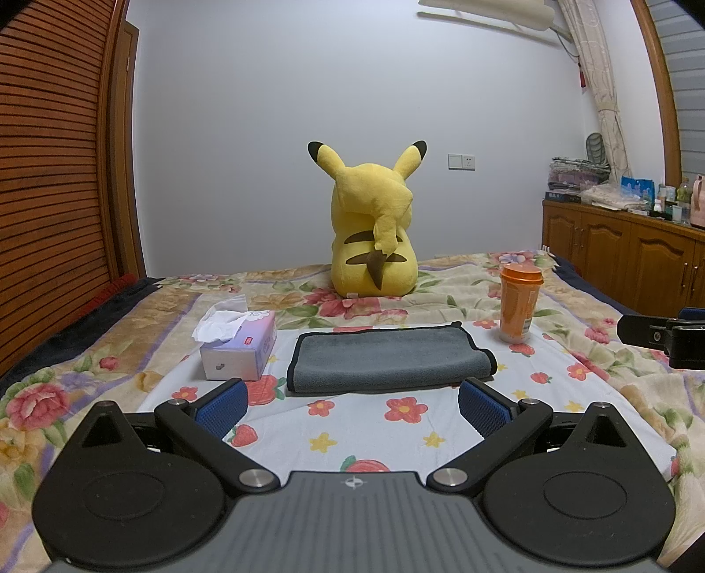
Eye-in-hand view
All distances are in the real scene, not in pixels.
Going straight from point (97, 312) to point (538, 199) covers 2.27m.
Point (171, 423) lies at a distance from point (307, 243) of about 1.80m.
The distance separating point (476, 147) and point (367, 154) is roughly 0.65m.
The depth of point (307, 243) is 1.82m.
Along the camera's viewing axis, point (367, 154) is 1.67m out.
